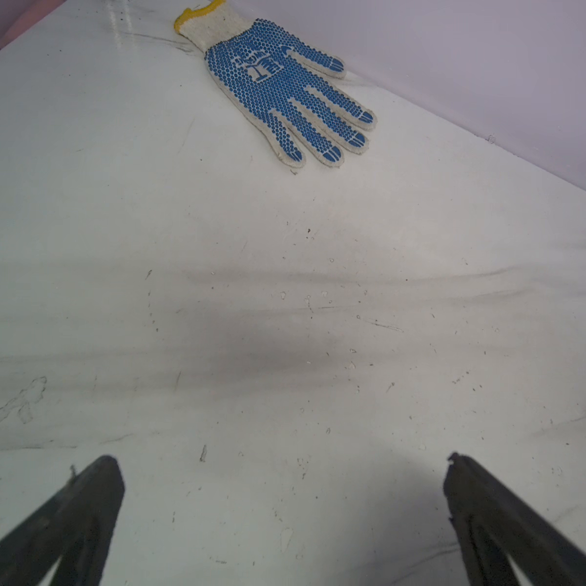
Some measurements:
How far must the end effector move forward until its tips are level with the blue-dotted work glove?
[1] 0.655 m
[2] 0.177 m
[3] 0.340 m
3
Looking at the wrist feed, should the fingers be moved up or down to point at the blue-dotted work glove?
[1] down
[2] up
2
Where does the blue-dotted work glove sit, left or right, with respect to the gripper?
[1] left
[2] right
1
